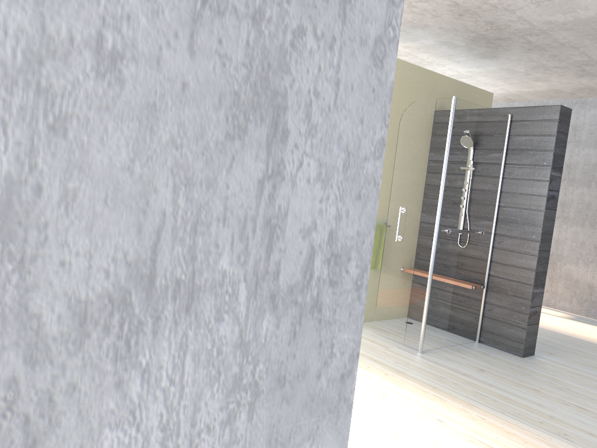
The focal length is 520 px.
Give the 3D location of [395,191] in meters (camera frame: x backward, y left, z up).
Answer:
(-4.48, -0.84, 0.28)

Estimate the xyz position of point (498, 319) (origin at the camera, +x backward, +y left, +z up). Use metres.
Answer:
(-4.60, -1.78, -0.85)

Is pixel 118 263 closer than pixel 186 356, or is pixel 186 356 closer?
pixel 118 263

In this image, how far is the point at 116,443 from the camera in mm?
213

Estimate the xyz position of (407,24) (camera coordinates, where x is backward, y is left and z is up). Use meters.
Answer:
(-4.60, -0.97, 1.77)

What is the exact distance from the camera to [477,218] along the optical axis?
446cm

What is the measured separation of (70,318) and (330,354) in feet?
0.46

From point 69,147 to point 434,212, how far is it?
4143 millimetres

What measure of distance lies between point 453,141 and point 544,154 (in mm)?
866

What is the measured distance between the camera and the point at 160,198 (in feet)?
0.69

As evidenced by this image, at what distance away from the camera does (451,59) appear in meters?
5.57

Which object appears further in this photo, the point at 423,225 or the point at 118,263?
the point at 423,225

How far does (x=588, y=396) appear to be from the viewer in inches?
144

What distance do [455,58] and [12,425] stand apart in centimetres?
590

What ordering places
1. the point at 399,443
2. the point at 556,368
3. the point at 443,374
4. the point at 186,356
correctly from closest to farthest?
1. the point at 186,356
2. the point at 399,443
3. the point at 443,374
4. the point at 556,368

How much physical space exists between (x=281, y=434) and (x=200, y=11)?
206mm

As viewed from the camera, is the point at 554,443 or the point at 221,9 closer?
the point at 221,9

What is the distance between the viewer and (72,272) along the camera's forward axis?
0.19 metres

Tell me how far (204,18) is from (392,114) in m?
4.83

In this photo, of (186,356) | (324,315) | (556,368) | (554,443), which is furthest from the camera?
(556,368)

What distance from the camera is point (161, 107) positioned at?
206 mm

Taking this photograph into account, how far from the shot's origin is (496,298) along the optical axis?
4.62 meters

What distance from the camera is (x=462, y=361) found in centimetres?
411
